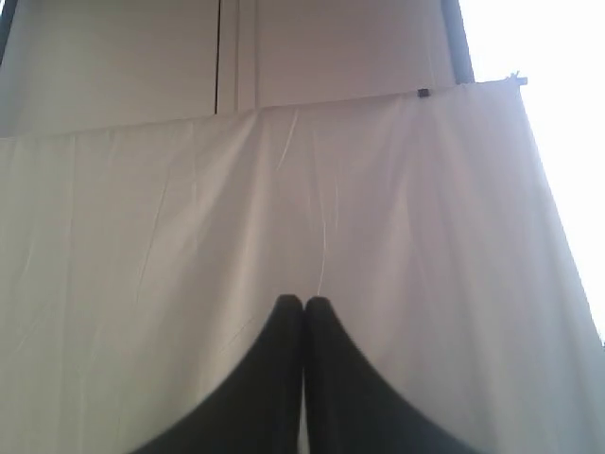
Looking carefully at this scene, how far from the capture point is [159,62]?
52.2 cm

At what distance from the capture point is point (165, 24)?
1.800 ft

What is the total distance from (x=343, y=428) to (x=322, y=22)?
1.663 feet

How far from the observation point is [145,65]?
523 millimetres

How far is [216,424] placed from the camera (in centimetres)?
6.4

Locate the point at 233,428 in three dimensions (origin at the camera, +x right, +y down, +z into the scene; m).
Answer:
(-0.009, 0.030, 0.063)

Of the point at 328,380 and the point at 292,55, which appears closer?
the point at 328,380

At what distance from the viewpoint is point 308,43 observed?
50.3 cm

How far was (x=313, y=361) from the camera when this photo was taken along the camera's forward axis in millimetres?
86

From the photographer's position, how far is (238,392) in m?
0.073

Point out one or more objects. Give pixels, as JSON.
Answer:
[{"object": "white backdrop cloth", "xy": [284, 235]}]

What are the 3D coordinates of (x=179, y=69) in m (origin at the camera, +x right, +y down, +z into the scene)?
(-0.134, -0.151, 0.513)

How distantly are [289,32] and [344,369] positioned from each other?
0.485 metres

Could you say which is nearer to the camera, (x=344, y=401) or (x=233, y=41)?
(x=344, y=401)

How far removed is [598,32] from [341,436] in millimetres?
515

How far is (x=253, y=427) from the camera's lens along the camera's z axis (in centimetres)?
6.4

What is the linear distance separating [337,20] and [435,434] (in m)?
0.506
